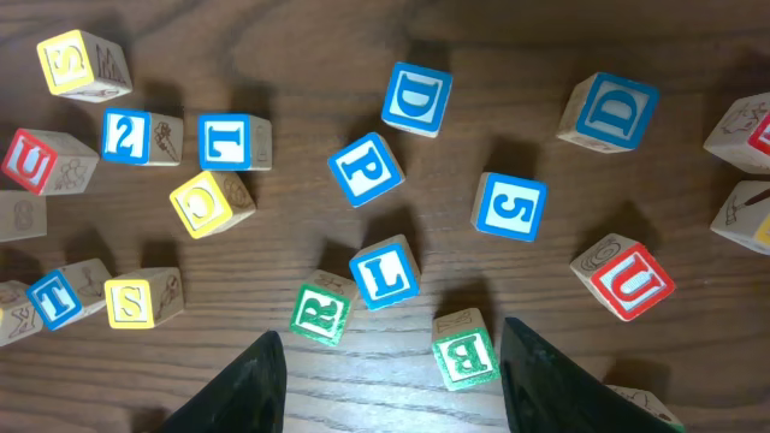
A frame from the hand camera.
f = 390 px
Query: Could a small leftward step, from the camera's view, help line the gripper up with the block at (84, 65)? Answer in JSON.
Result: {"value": "yes"}
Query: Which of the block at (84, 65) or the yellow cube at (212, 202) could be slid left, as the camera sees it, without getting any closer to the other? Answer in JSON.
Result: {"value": "the block"}
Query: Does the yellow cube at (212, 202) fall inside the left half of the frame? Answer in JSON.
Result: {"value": "yes"}
